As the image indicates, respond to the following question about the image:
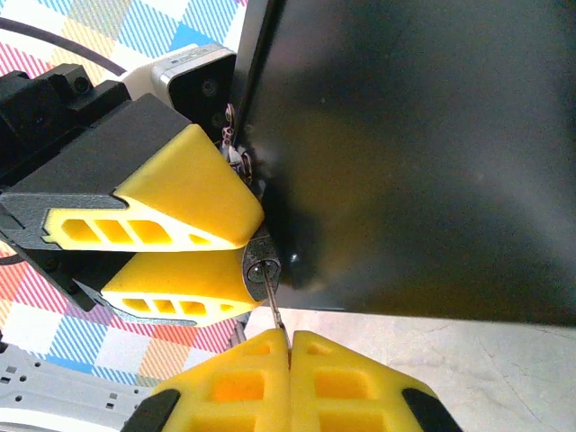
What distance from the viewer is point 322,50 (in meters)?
0.076

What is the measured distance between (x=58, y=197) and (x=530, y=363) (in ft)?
0.854

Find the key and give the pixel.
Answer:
[276,310]

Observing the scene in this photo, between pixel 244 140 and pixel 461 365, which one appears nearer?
pixel 244 140

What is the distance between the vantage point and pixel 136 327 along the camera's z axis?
729 mm

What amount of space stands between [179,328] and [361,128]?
0.768 meters

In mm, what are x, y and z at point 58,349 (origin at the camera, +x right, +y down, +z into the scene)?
(-448, 264, 697)

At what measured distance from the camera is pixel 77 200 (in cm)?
9.9

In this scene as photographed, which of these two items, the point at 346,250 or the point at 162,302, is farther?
the point at 162,302

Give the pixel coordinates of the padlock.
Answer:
(262, 268)

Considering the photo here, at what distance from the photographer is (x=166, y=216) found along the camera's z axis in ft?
0.331

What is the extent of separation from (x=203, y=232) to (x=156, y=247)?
0.055 feet

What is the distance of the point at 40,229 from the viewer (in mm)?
111

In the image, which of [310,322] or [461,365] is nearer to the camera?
[461,365]

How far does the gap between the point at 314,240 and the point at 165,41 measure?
2.308 ft

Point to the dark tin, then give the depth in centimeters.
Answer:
[423, 153], 6.0 centimeters

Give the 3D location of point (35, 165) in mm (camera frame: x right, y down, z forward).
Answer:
(-88, -19, 124)

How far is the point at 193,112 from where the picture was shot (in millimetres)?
178

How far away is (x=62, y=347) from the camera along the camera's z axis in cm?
69.8

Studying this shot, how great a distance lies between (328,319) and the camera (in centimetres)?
44.5
